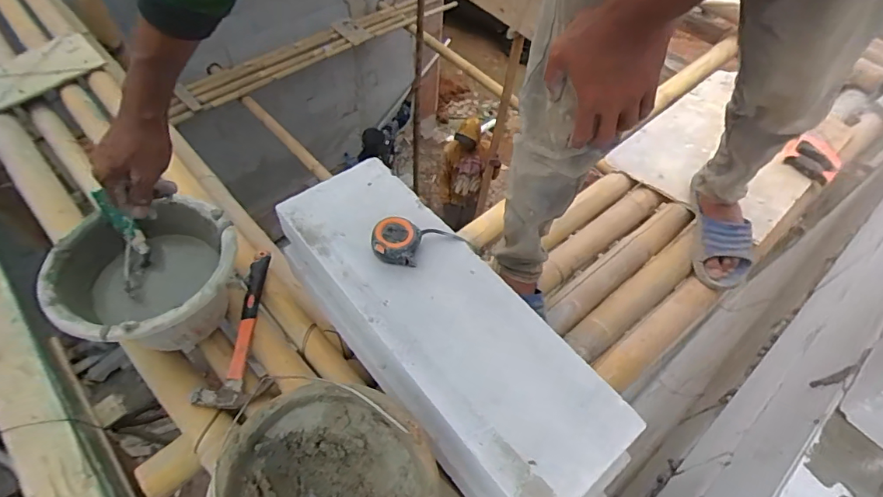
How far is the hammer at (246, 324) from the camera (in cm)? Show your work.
Edge pixels: (270, 254), (203, 406)
True size across the line of sight ≈ 28.2 cm
Size in pixels = sqrt((270 - 203)^2 + (406 - 254)^2) = 166 px
Focal length ≈ 480 px
Distance from the camera = focal length * true size / size in pixels = 480 * 28.2 / 166 = 81.5 cm
